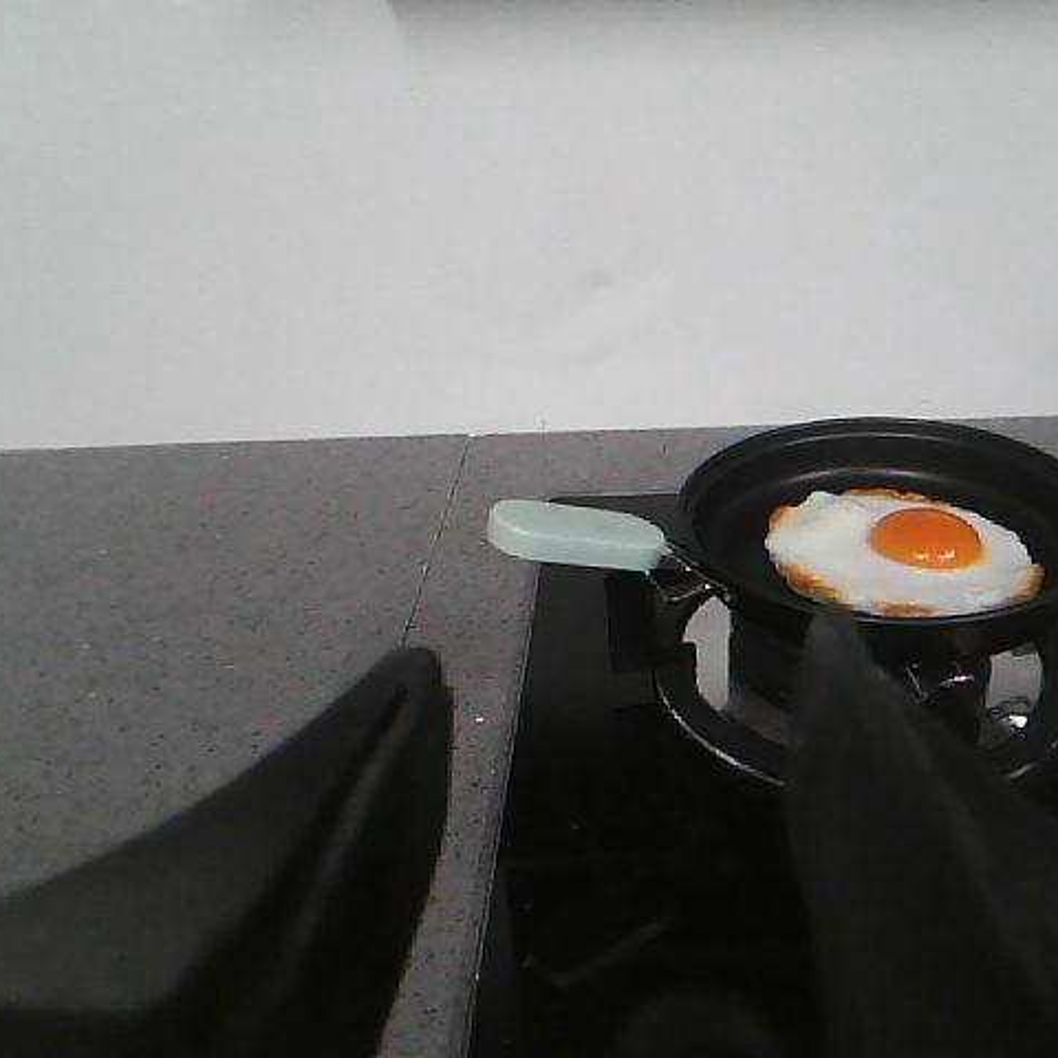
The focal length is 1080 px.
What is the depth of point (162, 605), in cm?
55.0
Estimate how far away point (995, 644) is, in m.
0.368
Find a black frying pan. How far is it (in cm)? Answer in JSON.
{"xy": [816, 470], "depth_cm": 49.7}
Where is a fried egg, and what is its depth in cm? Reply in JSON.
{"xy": [904, 554], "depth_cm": 42.2}
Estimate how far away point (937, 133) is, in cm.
63.7
